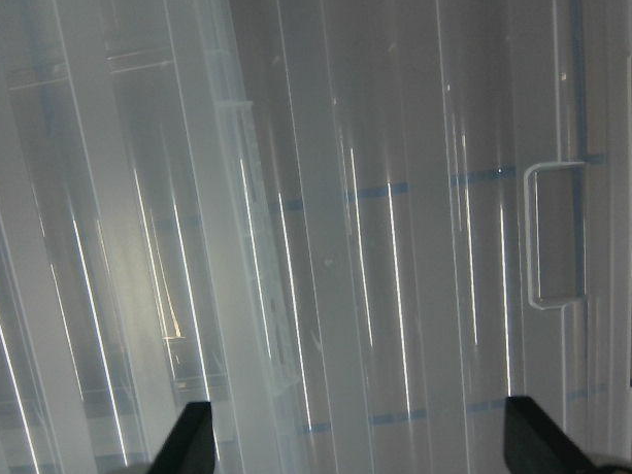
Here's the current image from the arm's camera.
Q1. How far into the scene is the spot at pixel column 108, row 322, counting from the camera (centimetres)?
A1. 48.1

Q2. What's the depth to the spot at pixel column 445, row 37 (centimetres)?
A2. 43.0

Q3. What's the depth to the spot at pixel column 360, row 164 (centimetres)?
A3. 45.4

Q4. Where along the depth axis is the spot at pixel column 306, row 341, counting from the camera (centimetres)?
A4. 49.0

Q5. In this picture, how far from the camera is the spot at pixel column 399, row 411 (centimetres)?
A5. 50.5

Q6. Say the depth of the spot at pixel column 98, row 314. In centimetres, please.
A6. 48.0

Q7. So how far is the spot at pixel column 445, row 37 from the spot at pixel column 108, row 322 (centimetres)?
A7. 42.1

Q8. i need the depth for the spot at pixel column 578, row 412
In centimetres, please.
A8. 50.3

